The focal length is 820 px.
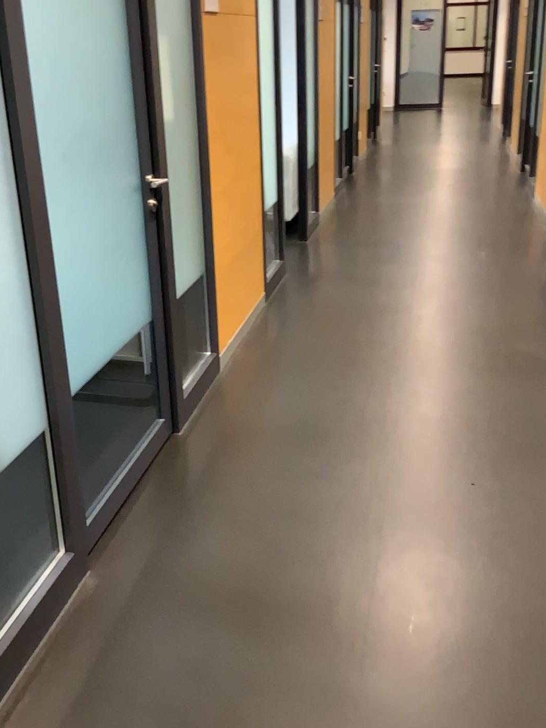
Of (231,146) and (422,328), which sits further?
(422,328)

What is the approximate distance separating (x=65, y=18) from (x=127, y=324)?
1000 mm

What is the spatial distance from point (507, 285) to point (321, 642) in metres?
3.28

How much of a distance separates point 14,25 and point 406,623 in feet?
5.88

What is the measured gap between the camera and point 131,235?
2788mm

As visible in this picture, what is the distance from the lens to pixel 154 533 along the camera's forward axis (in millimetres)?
2641

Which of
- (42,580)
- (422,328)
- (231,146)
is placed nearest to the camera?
(42,580)

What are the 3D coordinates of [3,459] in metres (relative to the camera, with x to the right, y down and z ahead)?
(-0.66, 0.24, 2.03)

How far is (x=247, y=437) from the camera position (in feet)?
10.6

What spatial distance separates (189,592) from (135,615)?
171 millimetres

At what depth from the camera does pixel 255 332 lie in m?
4.33

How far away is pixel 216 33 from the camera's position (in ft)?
12.0

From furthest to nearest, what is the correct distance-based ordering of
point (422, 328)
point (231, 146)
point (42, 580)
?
point (422, 328) > point (231, 146) > point (42, 580)

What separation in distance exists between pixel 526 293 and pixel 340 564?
2841 mm

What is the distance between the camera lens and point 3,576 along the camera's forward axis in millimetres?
2278

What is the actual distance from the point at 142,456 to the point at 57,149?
125cm

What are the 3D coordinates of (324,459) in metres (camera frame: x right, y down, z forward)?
(0.19, 0.35, 3.05)

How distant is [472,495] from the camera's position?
280 centimetres

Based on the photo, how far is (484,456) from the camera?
3047 millimetres

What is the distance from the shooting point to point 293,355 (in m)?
4.03

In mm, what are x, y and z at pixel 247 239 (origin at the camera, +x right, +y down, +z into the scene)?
(-130, -638, 4183)
